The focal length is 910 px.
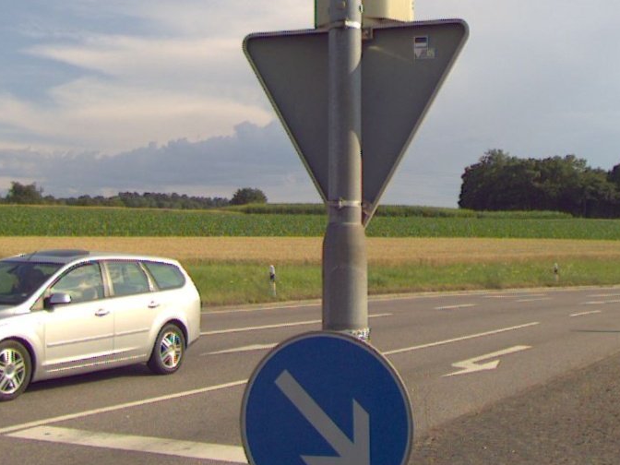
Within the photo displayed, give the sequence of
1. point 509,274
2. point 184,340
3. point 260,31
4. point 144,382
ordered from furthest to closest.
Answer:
point 509,274 → point 184,340 → point 144,382 → point 260,31

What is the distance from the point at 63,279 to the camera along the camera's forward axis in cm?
1140

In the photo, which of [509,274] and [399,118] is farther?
[509,274]

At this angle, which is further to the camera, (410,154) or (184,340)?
(184,340)

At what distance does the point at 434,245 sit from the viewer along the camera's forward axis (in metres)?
57.9

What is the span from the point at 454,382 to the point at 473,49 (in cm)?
800

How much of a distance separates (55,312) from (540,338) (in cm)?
965

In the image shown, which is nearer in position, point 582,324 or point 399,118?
point 399,118

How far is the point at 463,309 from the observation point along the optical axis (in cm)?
2340

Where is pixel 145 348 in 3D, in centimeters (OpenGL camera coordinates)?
(-204, -138, -1124)

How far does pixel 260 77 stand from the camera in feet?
11.1

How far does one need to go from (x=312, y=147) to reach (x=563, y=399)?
621cm

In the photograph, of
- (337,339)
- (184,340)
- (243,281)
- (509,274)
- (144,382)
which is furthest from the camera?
(509,274)

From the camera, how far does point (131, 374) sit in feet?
36.0

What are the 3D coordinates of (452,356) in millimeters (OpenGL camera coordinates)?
(2074, -1725, -13273)

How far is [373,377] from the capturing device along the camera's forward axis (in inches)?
427

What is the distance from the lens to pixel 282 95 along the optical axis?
11.0 ft

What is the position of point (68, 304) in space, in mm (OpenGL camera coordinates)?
(-2675, -753, -10024)

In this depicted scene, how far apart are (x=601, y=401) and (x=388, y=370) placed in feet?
11.9

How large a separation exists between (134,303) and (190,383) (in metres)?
1.24

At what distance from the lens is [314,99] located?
3.34 m

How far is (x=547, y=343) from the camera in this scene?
50.8 feet

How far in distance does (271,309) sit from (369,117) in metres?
19.1
